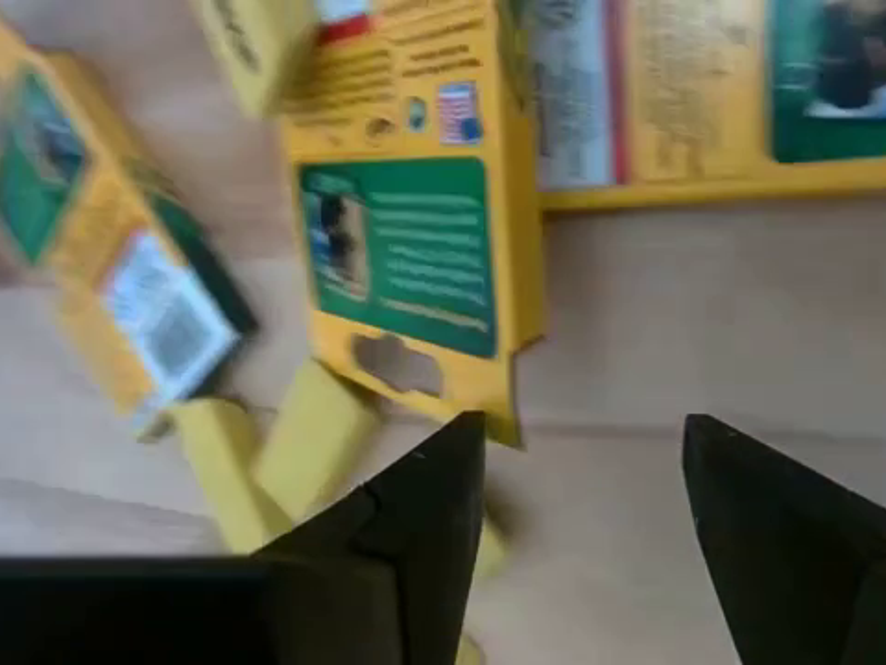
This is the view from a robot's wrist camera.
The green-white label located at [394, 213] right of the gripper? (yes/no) no
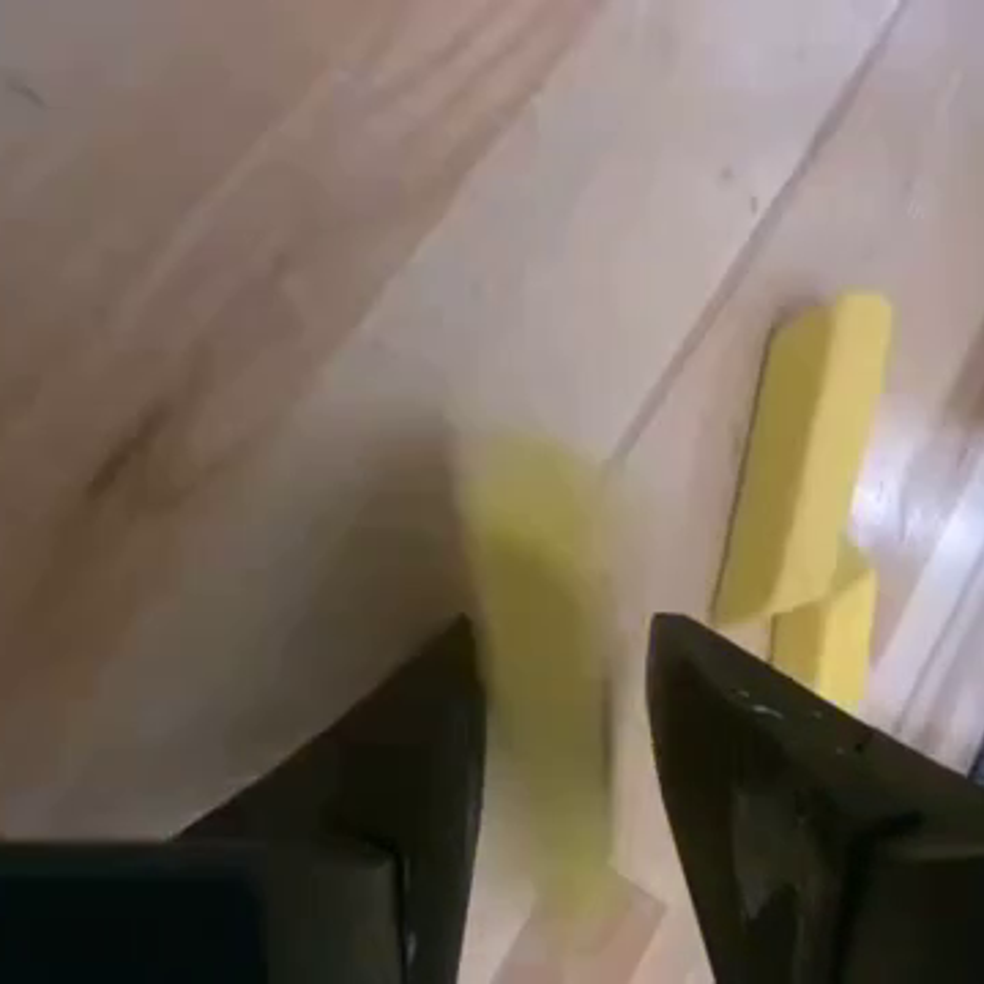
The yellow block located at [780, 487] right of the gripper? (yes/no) yes
